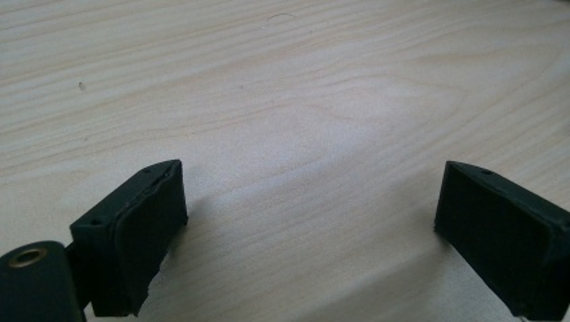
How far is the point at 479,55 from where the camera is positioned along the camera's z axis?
0.135 meters

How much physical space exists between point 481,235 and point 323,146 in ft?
0.193

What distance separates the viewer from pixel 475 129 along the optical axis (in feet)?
0.380

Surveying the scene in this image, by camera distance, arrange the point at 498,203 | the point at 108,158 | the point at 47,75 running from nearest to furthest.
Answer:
the point at 498,203, the point at 108,158, the point at 47,75

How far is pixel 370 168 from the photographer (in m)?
0.108

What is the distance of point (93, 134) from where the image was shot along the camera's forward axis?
0.116 meters

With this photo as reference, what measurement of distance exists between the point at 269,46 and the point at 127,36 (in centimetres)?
7.1

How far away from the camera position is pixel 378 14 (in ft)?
0.488

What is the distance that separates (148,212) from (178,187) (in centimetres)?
1.5

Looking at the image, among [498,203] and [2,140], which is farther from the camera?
[2,140]

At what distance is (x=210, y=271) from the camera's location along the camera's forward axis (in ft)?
0.301

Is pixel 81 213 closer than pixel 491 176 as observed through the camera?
No

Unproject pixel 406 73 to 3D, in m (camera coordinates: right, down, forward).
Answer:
(0.054, -0.039, 0.130)

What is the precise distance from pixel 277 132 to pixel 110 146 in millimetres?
66

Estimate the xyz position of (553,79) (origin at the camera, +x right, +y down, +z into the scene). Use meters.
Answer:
(0.118, -0.036, 0.128)

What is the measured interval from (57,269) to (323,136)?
3.50 inches

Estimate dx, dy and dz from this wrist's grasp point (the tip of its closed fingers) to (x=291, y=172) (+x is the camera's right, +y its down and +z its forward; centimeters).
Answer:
(-0.7, -0.3, -0.6)

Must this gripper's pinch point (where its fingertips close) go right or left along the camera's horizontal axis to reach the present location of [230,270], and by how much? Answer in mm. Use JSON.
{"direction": "left", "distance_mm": 27}

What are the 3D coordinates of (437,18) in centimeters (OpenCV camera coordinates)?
(7.8, -7.3, 14.7)

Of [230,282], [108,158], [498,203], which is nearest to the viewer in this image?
[498,203]

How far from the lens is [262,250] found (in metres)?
0.095

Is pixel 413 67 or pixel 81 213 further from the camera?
pixel 413 67

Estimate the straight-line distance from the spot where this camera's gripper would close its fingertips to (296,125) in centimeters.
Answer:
2.3

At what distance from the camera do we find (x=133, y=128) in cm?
11.8

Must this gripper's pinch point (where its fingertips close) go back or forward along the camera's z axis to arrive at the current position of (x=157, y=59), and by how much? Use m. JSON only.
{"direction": "forward", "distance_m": 0.022}

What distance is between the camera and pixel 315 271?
3.60 inches
